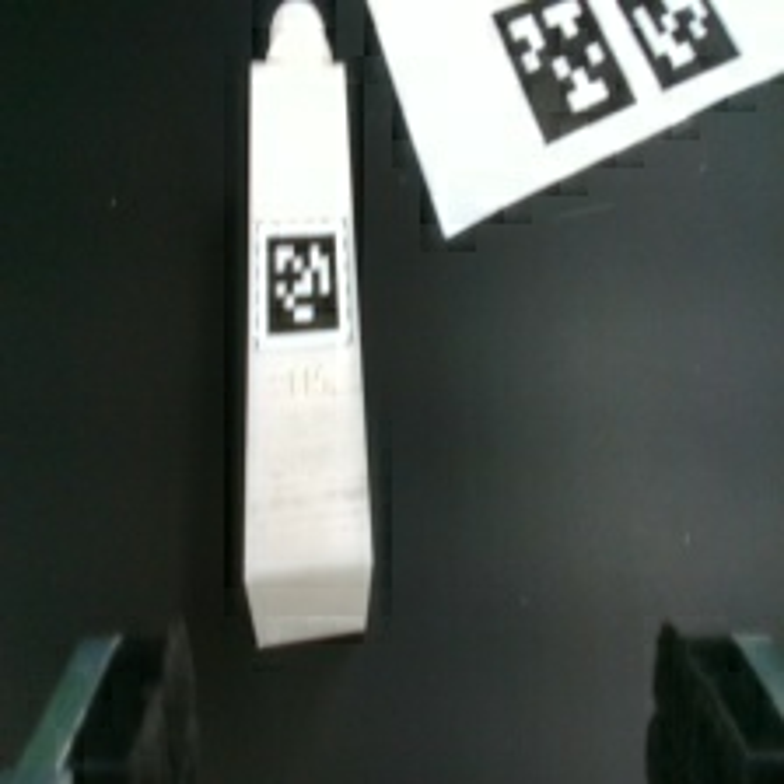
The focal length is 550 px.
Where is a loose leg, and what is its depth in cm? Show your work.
Pixel: (306, 351)
Opposite edges: (250, 323), (358, 323)
Apparent span = 358 - 250 = 108 px
Actual span: about 3.0 cm
Depth = focal length * actual span / apparent span = 550 * 3.0 / 108 = 15.3 cm
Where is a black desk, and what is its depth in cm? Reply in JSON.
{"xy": [526, 491], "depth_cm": 18.1}
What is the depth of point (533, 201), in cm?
21.8
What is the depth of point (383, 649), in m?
0.162
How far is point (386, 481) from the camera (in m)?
0.178
